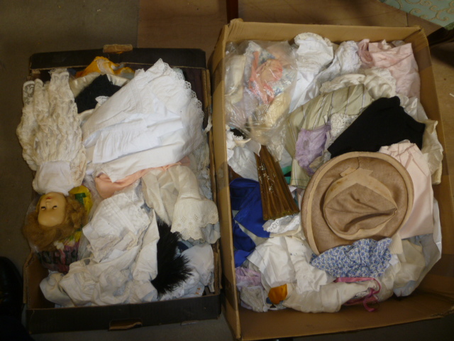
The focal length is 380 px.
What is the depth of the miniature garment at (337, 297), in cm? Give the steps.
Edges: (282, 303), (381, 289)
True size ≈ 23.8 cm
Size in pixels = √((381 - 282)² + (303 - 289)²) = 100 px
Depth = focal length × true size / size in pixels = 380 × 23.8 / 100 = 90.4 cm
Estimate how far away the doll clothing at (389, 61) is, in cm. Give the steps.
Edges: (362, 62), (416, 62)
True size ≈ 14.4 cm
Size in pixels = 416 - 362 = 54 px
Depth = focal length × true size / size in pixels = 380 × 14.4 / 54 = 101.3 cm
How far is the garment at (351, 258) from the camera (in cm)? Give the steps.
Edges: (310, 261), (391, 257)
True size ≈ 19.1 cm
Size in pixels = √((391 - 310)² + (261 - 257)²) = 81 px
Depth = focal length × true size / size in pixels = 380 × 19.1 / 81 = 89.6 cm
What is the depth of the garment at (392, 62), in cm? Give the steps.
Edges: (362, 62), (416, 62)
True size ≈ 14.4 cm
Size in pixels = 416 - 362 = 54 px
Depth = focal length × true size / size in pixels = 380 × 14.4 / 54 = 101.3 cm
